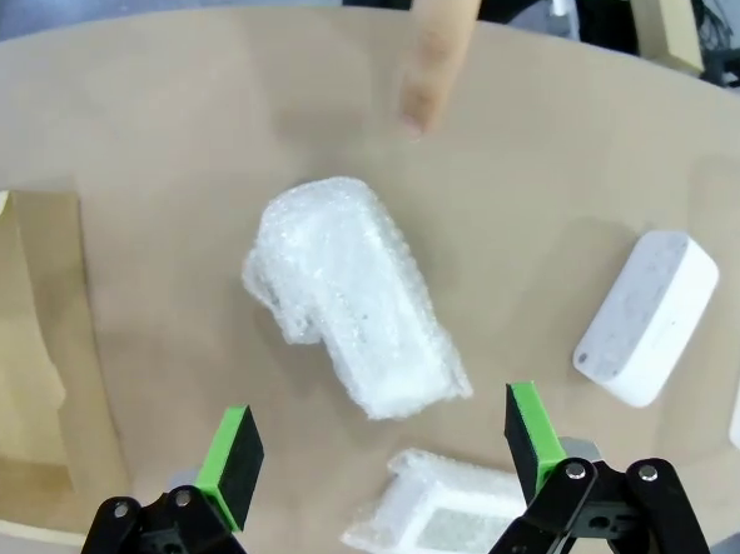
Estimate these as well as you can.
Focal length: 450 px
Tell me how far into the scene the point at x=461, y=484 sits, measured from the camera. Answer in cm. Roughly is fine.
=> Roughly 30 centimetres.
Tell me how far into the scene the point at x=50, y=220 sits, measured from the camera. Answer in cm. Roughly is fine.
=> Roughly 24 centimetres.
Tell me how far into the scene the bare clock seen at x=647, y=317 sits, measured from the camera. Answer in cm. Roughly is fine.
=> Roughly 29 centimetres.
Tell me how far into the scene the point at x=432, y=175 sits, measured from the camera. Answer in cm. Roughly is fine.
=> Roughly 32 centimetres.
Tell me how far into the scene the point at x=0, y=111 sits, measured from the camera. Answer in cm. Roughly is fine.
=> Roughly 26 centimetres.
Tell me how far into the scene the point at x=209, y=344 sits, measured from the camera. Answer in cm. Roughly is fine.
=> Roughly 31 centimetres.
